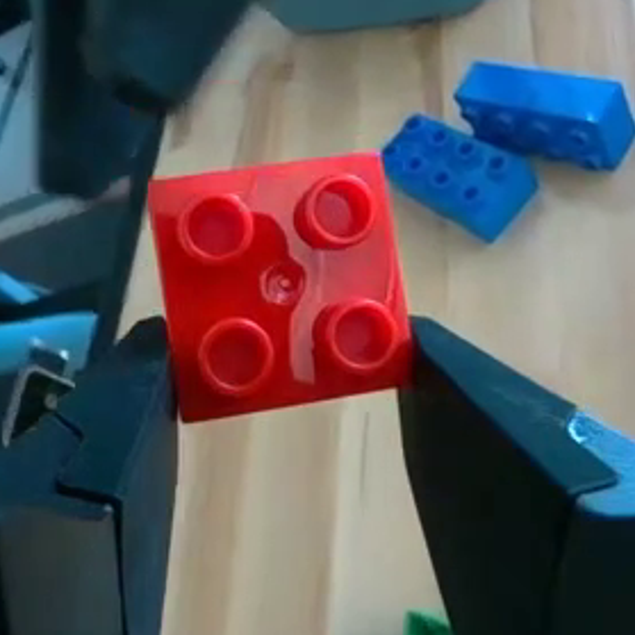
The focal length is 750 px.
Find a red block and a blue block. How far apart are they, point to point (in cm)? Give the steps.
Red block: at (271, 231), depth ≈ 9.5 cm
Blue block: at (458, 174), depth ≈ 30.4 cm
Gap across the image ≈ 9.0 cm
Depth gap = 30.4 - 9.5 = 20.9 cm
Total distance = sqrt(gap across the image^2 + depth gap^2) = sqrt(9.0^2 + 20.9^2) = 22.8 cm
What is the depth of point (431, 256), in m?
0.317
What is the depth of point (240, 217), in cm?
9.4
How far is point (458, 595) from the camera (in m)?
0.083
